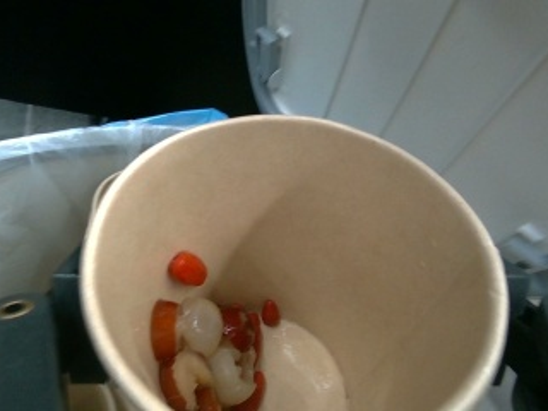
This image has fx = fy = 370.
the spot at pixel (463, 168) vs the spot at pixel (33, 269), which is further away
Answer:
the spot at pixel (33, 269)
Let me know the depth of the spot at pixel (454, 264). I need it in metres.
Answer:
0.082 metres
I'd like to know the distance between the spot at pixel (33, 269) and the spot at pixel (430, 187). I need it in metres.
Answer:
0.235 metres
What is the Euclidean distance between the spot at pixel (64, 166) and the spot at pixel (189, 228) (metres)?
Answer:
0.115 metres
Where along the depth axis is the spot at pixel (430, 187), counting from the camera (metres)?
Answer:
0.087 metres
